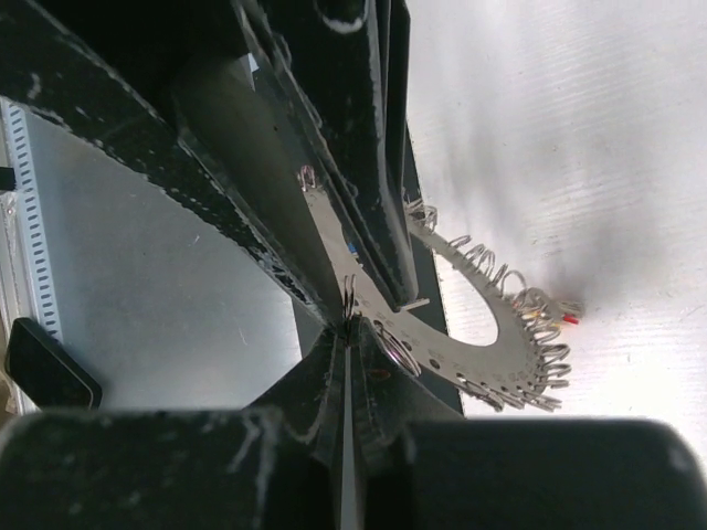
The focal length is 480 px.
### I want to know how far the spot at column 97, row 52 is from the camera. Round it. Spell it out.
Seven centimetres

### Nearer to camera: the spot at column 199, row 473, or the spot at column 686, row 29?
The spot at column 199, row 473

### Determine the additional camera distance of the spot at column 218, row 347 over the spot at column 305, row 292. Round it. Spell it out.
Thirty-two centimetres

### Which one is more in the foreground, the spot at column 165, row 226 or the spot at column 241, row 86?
The spot at column 241, row 86

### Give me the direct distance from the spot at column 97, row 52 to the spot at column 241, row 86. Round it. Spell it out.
Four centimetres

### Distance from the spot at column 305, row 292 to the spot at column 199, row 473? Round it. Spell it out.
Nine centimetres

